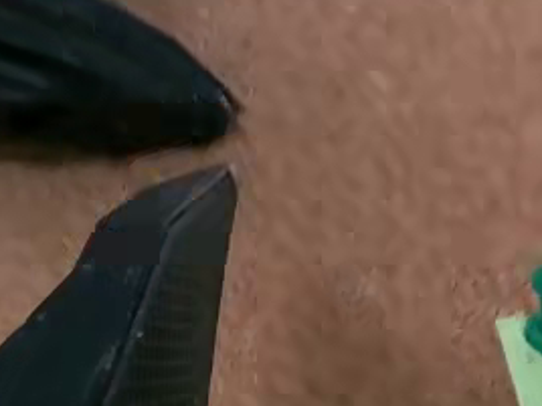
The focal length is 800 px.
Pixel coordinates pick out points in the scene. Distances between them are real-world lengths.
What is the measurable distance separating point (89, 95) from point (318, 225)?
50mm

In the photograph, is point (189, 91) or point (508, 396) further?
point (189, 91)

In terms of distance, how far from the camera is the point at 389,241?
137 mm

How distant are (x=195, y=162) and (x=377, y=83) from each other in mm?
40

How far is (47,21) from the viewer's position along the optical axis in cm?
16.0

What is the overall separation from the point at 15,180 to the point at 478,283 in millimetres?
98

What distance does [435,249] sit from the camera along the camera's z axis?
0.133m

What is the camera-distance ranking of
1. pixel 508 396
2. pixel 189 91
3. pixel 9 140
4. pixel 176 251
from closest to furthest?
pixel 176 251 → pixel 508 396 → pixel 189 91 → pixel 9 140

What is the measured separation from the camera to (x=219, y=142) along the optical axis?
0.534ft

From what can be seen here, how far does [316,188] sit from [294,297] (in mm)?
23

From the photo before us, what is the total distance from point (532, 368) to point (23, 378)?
0.247ft

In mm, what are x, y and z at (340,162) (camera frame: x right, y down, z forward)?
(13, -7, 151)

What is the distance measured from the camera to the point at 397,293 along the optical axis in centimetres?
13.0

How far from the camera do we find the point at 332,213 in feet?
0.473

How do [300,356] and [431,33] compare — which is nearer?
[300,356]

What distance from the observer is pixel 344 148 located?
0.153 metres

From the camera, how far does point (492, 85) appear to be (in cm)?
15.1

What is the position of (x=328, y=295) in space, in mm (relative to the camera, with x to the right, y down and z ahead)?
(10, 15, 134)

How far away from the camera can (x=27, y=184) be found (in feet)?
0.561

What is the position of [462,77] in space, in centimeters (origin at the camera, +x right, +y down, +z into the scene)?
(3.8, -2.5, 15.5)

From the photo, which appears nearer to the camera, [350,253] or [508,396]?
[508,396]

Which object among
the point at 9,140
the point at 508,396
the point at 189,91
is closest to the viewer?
the point at 508,396

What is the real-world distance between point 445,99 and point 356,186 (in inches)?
1.01
